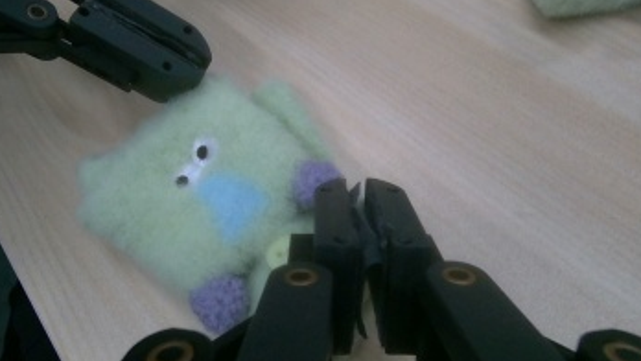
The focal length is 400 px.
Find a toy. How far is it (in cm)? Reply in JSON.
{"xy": [198, 194], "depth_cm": 12.8}
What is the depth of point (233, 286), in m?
0.100
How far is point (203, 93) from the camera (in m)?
0.143
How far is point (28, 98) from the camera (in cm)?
19.4
